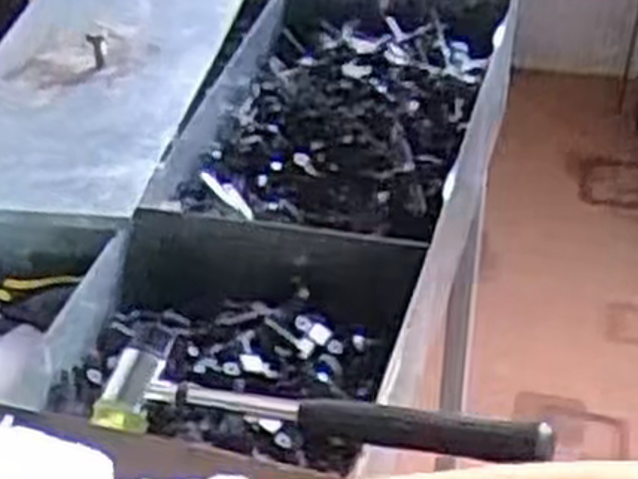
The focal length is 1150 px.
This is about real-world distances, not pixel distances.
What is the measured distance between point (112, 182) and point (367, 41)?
0.314 meters

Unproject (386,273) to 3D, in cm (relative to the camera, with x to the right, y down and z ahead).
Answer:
(4.4, 2.3, 78.3)

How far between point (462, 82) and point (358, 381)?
1.144ft

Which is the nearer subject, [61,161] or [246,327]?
[246,327]

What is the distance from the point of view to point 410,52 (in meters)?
1.000

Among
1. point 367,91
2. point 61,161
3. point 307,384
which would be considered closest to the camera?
point 307,384

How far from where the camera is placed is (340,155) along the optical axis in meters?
0.887

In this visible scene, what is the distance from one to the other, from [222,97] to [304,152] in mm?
111

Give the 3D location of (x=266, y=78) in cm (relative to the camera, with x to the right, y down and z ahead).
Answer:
(-4.7, -14.1, 101.3)

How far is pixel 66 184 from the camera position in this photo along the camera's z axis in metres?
0.797

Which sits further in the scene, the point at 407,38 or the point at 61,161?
the point at 407,38

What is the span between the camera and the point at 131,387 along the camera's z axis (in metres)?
0.679

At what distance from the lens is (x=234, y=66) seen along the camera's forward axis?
3.401 ft

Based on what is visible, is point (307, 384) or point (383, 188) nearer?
point (307, 384)

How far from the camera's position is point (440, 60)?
1.001m

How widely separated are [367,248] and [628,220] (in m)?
1.759

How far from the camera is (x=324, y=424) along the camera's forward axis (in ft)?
2.030

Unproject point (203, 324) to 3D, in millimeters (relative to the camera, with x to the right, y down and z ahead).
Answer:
(-75, 56, 747)

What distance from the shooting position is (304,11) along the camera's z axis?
111.2cm

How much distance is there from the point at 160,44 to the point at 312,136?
16.4 cm

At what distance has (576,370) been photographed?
81.03 inches

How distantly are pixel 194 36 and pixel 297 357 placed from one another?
14.94 inches

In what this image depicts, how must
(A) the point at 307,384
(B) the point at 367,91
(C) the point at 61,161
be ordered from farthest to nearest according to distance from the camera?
(B) the point at 367,91
(C) the point at 61,161
(A) the point at 307,384
